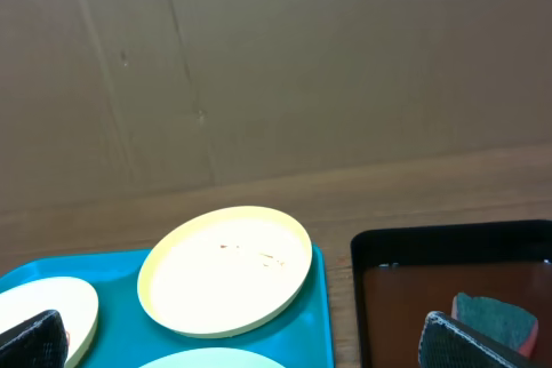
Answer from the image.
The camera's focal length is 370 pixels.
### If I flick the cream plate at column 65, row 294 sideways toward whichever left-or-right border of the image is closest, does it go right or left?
left

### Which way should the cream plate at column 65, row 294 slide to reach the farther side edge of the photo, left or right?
right

